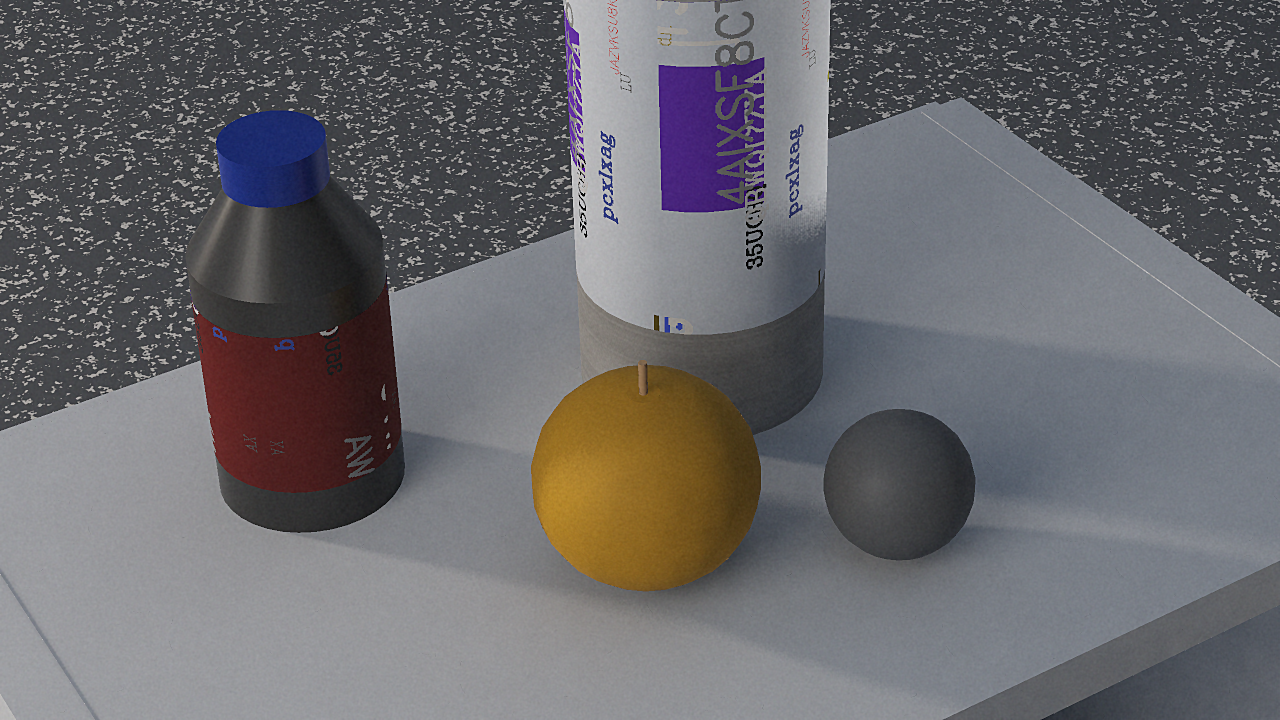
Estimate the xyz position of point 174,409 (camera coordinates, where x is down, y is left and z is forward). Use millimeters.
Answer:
(15, 145, 826)

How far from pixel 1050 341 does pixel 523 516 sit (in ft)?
0.603

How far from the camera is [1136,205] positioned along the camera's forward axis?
204.2 cm

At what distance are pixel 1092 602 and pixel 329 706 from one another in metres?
0.213

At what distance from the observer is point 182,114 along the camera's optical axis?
7.185 feet

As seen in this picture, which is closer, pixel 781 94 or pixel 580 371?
pixel 781 94

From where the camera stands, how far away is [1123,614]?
737 millimetres

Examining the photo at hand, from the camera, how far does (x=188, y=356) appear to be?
6.273ft

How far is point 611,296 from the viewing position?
0.787 metres

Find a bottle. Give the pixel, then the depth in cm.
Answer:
(294, 333), 73.4 cm

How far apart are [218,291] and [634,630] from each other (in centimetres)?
14.8

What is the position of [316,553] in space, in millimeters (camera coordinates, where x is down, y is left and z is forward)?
(56, 93, 767)

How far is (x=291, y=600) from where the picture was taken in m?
0.751

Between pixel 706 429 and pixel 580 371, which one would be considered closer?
pixel 706 429

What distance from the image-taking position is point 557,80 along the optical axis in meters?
2.220

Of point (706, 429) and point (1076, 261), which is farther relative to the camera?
point (1076, 261)

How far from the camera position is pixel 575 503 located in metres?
0.719

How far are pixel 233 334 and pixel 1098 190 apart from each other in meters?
1.410
